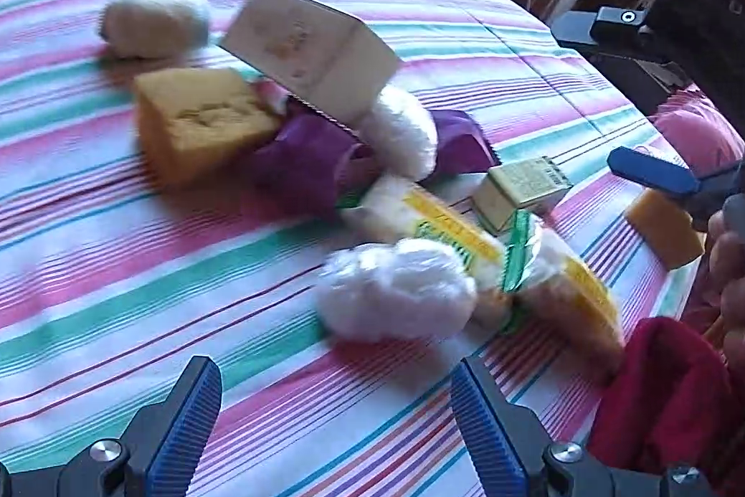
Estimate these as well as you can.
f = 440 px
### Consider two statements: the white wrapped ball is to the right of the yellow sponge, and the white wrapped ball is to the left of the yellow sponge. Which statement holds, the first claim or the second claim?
the first claim

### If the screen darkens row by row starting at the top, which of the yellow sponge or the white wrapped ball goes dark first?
the yellow sponge

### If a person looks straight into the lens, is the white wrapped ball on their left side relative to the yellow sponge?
yes

